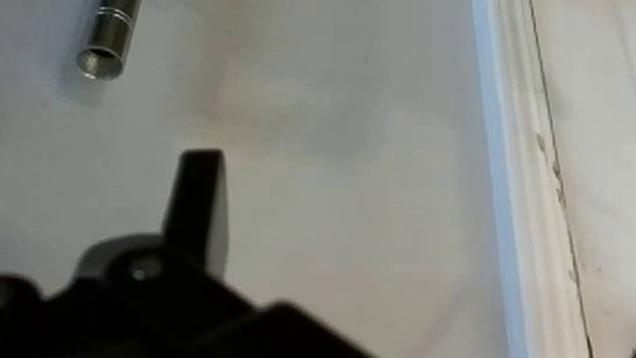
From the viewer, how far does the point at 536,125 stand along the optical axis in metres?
0.655

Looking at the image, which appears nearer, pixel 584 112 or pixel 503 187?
pixel 503 187

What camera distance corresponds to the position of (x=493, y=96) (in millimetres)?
636

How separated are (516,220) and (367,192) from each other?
120 mm

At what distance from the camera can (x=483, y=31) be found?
26.48 inches

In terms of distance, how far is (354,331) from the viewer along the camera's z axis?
456 mm

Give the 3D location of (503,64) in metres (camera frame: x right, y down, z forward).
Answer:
(0.140, -0.087, 0.656)

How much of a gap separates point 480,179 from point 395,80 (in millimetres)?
88

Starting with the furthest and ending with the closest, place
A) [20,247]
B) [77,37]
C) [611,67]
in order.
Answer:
[611,67] → [77,37] → [20,247]

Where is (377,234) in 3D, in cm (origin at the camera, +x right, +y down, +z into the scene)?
(3.4, 3.1, 50.2)

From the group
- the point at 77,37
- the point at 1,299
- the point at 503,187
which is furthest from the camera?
the point at 503,187

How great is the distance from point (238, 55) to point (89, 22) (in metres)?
0.113

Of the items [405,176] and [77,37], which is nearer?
[77,37]

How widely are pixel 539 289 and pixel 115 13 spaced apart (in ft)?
1.032

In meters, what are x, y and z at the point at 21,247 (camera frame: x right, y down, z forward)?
(-0.126, 0.029, 0.373)

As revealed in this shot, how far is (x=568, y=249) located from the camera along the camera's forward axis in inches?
23.88

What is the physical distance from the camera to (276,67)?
523 mm

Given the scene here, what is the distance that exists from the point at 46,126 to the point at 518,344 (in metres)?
0.297

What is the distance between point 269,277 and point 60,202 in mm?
110

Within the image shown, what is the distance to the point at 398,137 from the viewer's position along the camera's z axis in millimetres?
560

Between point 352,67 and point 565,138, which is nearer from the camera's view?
point 352,67

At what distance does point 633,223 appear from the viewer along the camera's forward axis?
27.08 inches

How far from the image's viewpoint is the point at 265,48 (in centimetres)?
52.6
